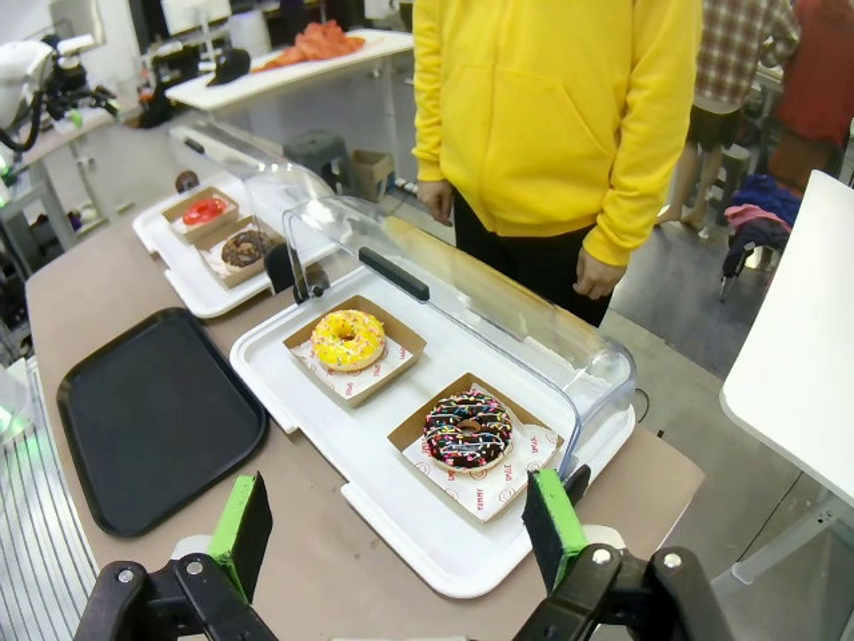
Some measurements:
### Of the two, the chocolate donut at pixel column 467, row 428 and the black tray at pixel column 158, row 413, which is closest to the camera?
chocolate donut

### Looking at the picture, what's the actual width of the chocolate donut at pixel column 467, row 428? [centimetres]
9.0

